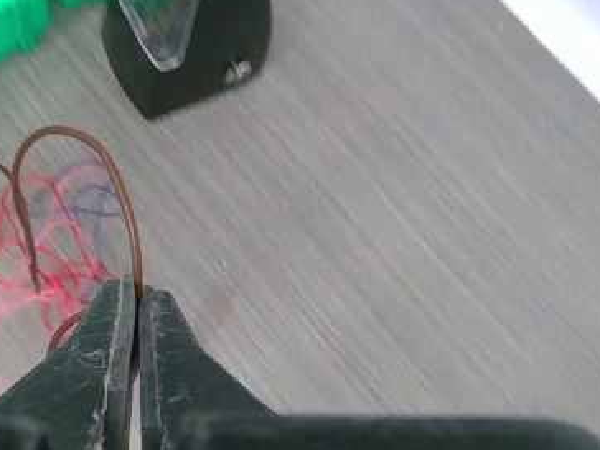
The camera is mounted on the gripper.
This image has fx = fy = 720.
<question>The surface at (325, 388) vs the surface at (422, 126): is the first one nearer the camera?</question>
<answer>Yes</answer>
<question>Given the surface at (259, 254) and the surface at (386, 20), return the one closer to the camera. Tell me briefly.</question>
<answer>The surface at (259, 254), by the look of it.</answer>
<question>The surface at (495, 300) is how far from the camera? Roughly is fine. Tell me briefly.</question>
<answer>Depth: 552 mm.</answer>
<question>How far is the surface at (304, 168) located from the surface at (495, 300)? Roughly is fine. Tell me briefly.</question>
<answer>About 166 mm apart.</answer>
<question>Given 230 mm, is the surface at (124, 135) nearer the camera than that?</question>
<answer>No</answer>
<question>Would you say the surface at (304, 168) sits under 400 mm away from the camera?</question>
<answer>No</answer>
